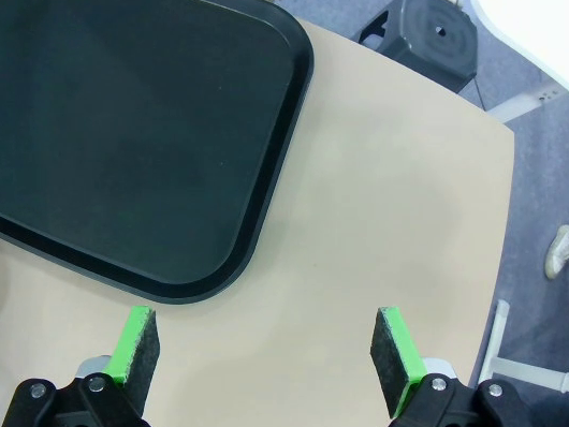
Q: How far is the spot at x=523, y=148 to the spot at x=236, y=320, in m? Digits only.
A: 1.590
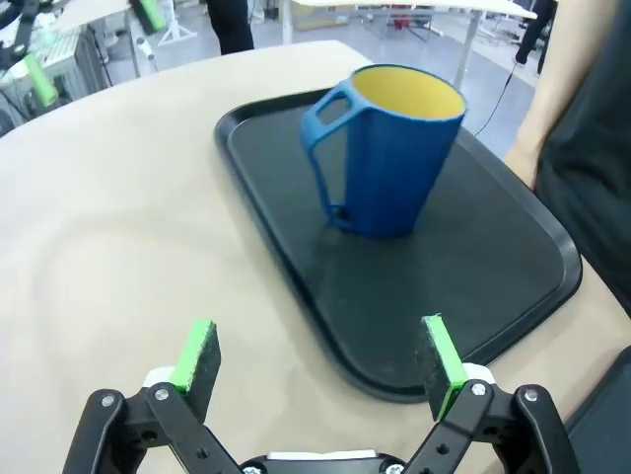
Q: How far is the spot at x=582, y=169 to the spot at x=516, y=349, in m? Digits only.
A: 0.234
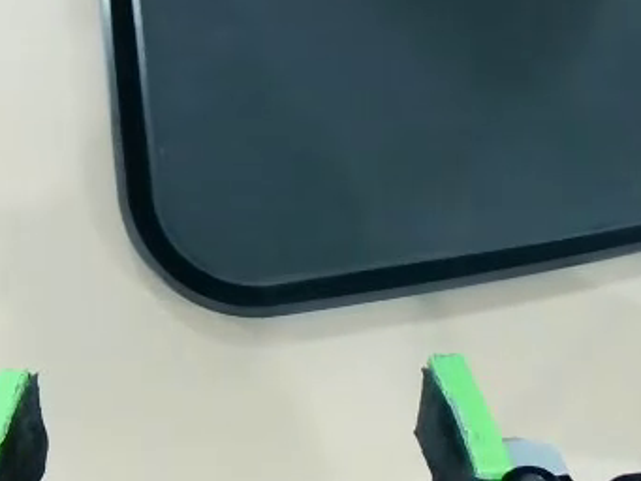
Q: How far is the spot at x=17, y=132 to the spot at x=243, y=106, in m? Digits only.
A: 0.104
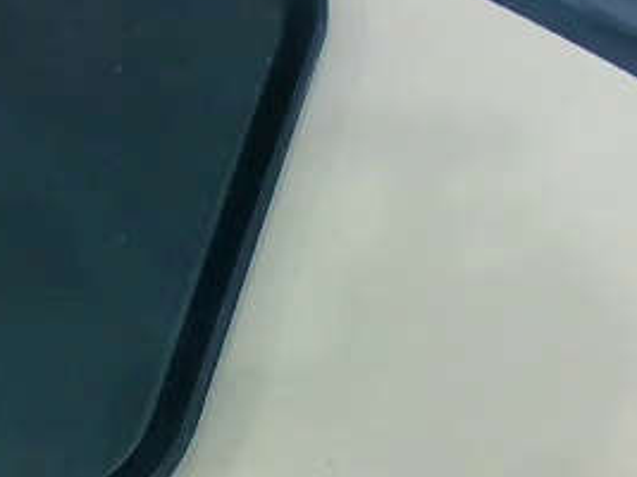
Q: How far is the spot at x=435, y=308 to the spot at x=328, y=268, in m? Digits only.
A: 0.045
